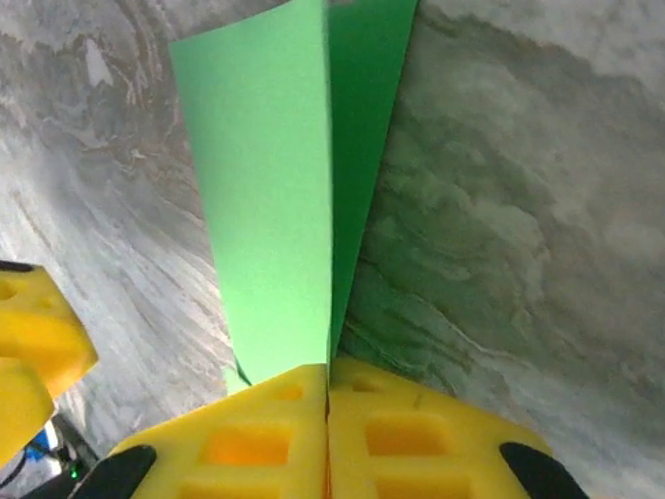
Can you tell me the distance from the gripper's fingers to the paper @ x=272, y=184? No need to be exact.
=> about 5 cm
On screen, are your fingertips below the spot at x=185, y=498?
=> no
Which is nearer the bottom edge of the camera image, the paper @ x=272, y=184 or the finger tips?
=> the finger tips
